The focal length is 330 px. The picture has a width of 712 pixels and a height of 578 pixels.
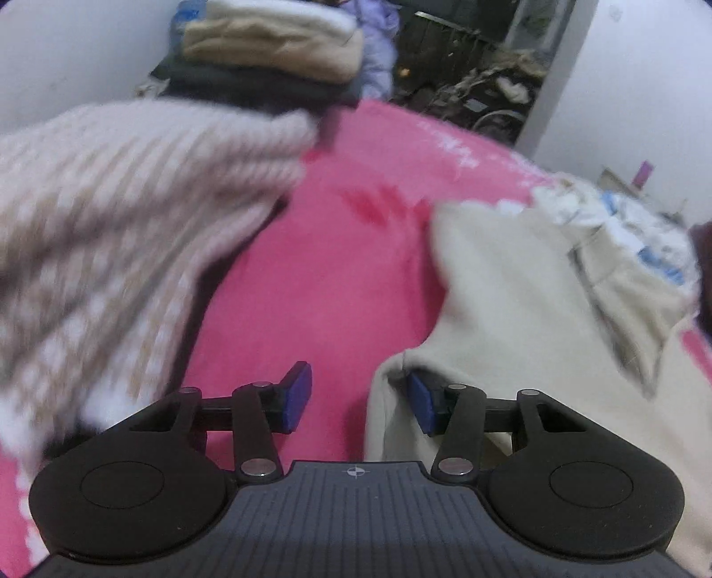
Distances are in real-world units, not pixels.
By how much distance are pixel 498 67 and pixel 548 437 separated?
223.2 cm

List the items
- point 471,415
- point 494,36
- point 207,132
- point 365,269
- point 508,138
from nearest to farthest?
point 471,415 → point 207,132 → point 365,269 → point 508,138 → point 494,36

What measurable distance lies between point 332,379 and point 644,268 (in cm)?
46.5

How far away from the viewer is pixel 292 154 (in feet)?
0.78

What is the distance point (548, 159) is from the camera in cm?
144.1

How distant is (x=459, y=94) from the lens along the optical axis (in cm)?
175.1

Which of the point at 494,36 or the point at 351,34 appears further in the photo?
the point at 494,36

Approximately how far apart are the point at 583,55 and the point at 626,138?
48.3 centimetres

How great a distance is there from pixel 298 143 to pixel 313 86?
158 mm

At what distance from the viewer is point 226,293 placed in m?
0.20

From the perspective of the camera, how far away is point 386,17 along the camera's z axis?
791 millimetres

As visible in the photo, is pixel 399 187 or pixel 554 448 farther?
pixel 399 187

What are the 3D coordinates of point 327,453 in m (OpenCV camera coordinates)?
(-0.016, 0.076, 0.146)

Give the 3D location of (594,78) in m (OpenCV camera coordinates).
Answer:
(1.187, -1.095, 1.095)

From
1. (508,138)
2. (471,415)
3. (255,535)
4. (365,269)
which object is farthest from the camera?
(508,138)

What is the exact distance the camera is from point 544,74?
1379mm

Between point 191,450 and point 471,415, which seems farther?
point 471,415

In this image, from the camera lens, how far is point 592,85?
3.676ft

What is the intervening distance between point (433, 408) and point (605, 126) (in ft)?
6.20

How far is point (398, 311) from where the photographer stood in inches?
8.99

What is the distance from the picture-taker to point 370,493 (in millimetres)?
55

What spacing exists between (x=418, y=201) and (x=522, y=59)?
193.2 centimetres

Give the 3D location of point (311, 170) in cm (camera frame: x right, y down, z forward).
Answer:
(-5.3, -13.6, 34.4)
